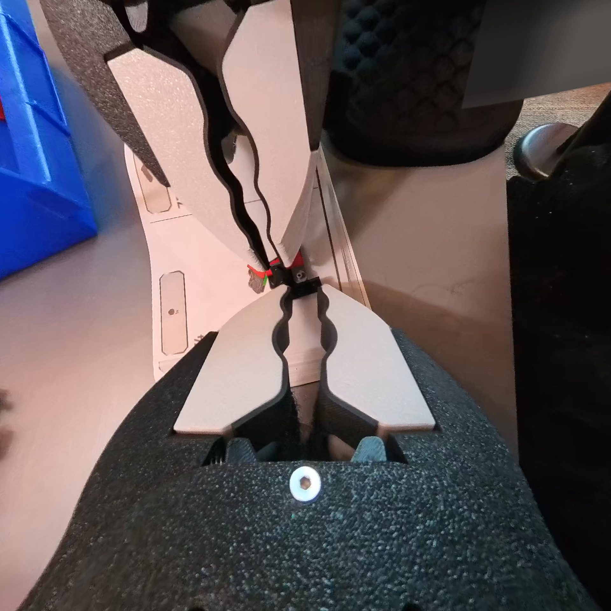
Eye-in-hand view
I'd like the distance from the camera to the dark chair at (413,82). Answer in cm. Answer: 16.2 centimeters
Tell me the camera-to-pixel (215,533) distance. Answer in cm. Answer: 4.4 centimeters
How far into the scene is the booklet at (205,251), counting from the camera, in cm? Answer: 17.4 centimeters
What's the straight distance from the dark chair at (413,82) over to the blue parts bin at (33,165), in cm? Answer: 22.5 centimeters
